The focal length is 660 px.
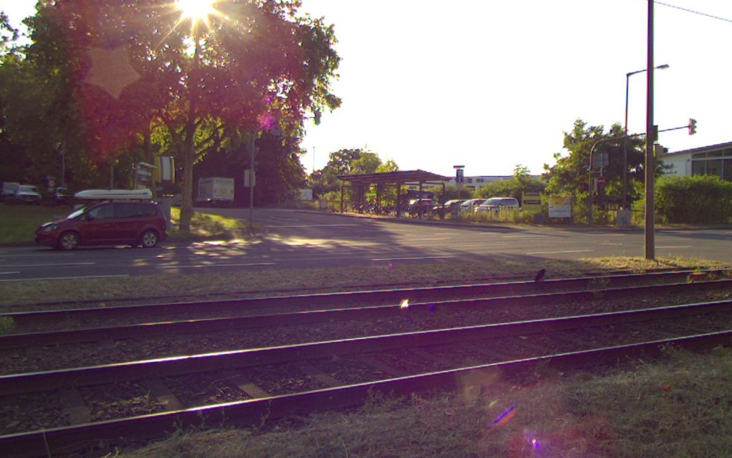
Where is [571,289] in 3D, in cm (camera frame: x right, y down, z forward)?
(349, 97, 1136)

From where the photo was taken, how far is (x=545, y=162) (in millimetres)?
47395

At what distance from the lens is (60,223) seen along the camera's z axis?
21.2 meters

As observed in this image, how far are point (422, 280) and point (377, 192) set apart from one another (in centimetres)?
4599

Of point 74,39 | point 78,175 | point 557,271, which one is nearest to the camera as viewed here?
point 557,271

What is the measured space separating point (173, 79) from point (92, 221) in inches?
685

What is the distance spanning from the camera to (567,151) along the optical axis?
152ft

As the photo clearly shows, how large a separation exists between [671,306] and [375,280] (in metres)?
4.79

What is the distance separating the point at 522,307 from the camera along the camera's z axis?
9.57 m

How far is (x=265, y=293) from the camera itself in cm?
1003

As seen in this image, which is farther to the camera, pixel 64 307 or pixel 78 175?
pixel 78 175

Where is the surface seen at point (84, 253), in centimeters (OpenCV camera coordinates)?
(-779, 65, 1795)

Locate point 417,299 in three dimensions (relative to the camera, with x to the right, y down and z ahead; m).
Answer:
(0.83, 1.09, 10.78)

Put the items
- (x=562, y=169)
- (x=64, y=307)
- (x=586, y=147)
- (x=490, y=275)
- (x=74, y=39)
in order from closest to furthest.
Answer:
(x=64, y=307) → (x=490, y=275) → (x=74, y=39) → (x=586, y=147) → (x=562, y=169)

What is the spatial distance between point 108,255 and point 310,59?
21.2 metres

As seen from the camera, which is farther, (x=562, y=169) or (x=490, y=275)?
(x=562, y=169)

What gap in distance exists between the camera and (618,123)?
45258mm

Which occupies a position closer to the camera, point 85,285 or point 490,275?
point 85,285

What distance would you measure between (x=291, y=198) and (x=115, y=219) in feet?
165

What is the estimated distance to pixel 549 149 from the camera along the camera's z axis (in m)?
49.4

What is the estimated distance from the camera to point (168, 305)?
9.27 meters

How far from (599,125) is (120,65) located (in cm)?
3294

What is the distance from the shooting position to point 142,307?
908 centimetres
